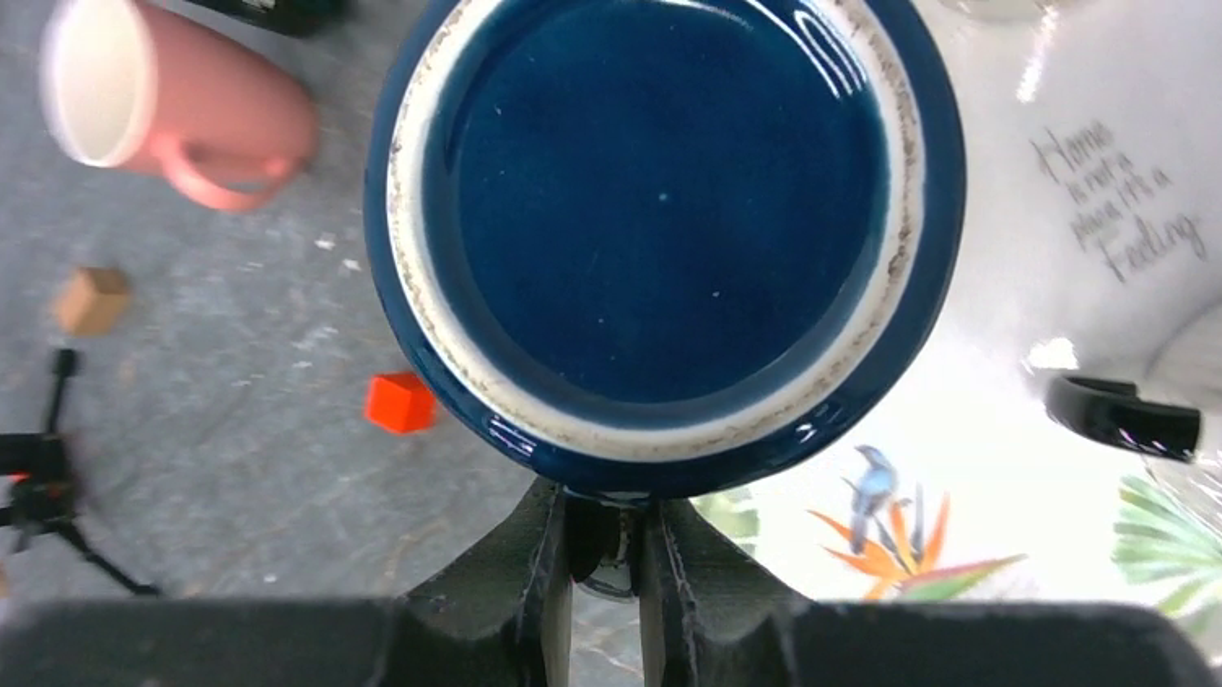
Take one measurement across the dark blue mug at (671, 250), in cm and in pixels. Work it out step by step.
Real size ≈ 7.7 cm
Edge pixels: (370, 250), (955, 250)
Apparent size = 955 − 370 = 585 px
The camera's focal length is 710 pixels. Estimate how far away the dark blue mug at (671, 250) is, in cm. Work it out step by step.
Distance from the camera = focal length × real size ÷ apparent size = 710 × 7.7 ÷ 585 = 9.3 cm
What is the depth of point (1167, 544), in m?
0.24
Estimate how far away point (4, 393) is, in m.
0.60
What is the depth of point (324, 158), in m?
0.41
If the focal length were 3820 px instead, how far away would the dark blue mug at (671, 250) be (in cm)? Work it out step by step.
Distance from the camera = focal length × real size ÷ apparent size = 3820 × 7.7 ÷ 585 = 50.3 cm
